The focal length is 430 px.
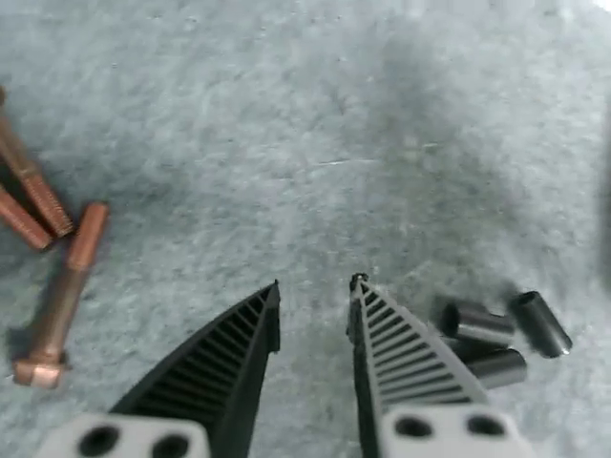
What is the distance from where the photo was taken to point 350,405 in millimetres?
203

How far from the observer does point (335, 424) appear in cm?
19.8

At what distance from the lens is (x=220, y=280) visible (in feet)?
0.649

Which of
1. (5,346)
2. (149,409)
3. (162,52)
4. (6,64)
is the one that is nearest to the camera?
(149,409)

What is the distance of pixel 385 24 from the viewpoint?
0.275m

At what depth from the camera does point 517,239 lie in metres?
0.264

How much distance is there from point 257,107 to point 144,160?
0.213 feet

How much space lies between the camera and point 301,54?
0.247 m

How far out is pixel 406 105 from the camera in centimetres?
26.2

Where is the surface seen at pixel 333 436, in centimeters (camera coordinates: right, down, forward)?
(1.2, 9.5, 19.6)

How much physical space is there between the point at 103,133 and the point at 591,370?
0.977ft

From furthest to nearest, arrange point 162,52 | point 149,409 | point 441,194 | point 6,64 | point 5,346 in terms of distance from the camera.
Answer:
point 441,194 > point 162,52 > point 6,64 > point 5,346 > point 149,409

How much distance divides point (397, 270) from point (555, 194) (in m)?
0.135

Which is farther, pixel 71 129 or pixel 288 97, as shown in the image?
pixel 288 97

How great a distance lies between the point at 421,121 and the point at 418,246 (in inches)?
3.13

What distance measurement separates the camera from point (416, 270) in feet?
0.768

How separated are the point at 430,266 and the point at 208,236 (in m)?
0.121

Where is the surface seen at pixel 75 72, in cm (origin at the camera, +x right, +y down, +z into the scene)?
(-10.7, -7.3, 20.1)

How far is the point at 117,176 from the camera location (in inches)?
7.68

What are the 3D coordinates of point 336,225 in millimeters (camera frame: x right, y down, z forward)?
(16, -1, 225)

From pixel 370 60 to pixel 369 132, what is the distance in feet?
0.160

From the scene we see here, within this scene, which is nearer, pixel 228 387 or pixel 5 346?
pixel 228 387

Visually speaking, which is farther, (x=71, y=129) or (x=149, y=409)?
(x=71, y=129)
